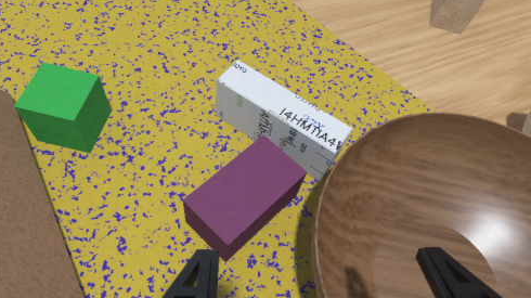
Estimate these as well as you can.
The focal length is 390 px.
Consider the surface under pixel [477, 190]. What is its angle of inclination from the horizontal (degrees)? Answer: 33
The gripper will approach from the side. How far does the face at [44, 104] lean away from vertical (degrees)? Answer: 90
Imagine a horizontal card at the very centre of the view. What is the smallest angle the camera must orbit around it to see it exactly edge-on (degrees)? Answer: 57
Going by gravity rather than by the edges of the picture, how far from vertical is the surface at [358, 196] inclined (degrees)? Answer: 54
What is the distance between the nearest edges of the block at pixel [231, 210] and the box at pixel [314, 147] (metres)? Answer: 0.012
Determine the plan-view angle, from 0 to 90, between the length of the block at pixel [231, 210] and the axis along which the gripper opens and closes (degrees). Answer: 45
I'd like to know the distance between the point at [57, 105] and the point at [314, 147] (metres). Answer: 0.143
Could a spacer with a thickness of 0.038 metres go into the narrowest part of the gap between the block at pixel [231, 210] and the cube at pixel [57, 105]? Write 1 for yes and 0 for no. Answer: 1
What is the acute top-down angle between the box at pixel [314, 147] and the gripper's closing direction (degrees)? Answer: 36
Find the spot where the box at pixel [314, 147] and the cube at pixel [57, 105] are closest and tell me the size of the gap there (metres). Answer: 0.067
